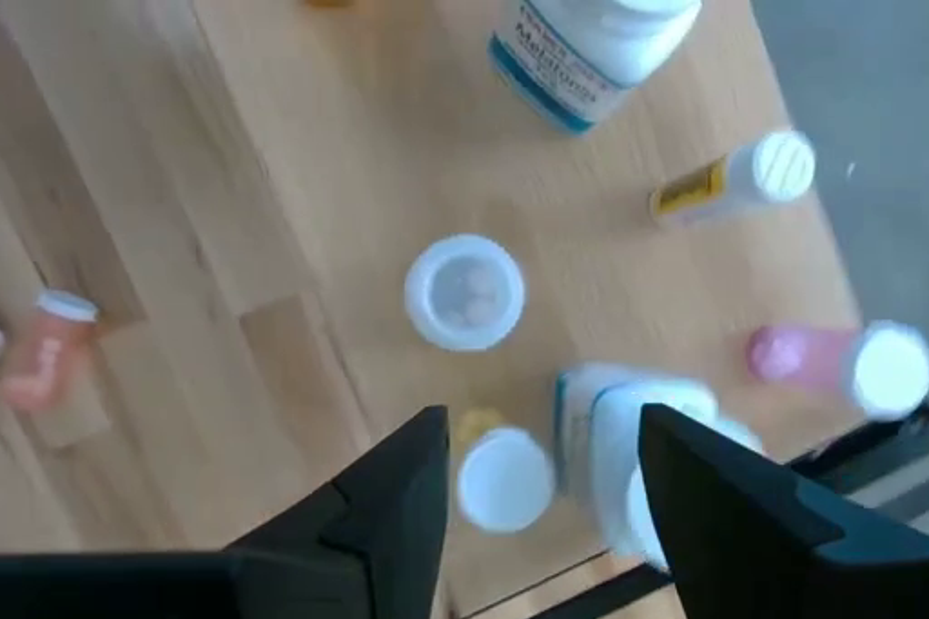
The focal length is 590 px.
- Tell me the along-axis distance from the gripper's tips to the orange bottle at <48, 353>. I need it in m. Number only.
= 0.207
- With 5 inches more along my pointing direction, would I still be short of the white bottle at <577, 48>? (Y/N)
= N
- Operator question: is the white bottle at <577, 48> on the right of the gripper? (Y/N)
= Y
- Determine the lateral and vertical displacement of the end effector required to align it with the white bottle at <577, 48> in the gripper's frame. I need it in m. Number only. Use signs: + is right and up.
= 0.012, 0.071
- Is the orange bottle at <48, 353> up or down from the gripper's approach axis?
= down
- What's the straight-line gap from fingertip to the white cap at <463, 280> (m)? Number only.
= 0.060
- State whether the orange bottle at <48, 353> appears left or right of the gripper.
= left
